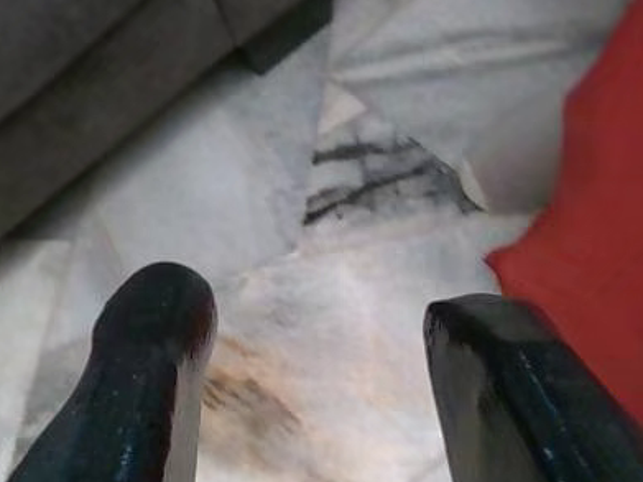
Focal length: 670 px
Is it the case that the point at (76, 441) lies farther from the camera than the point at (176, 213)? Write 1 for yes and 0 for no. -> 0
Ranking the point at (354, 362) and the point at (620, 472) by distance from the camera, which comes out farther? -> the point at (354, 362)
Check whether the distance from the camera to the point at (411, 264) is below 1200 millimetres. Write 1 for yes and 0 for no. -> 1
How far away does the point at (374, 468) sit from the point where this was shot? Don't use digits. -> five hundred eighty-seven millimetres
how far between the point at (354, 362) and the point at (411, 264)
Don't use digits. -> one hundred thirteen millimetres
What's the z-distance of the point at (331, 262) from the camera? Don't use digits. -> six hundred eighty millimetres
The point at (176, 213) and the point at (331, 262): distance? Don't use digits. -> one hundred ninety-one millimetres
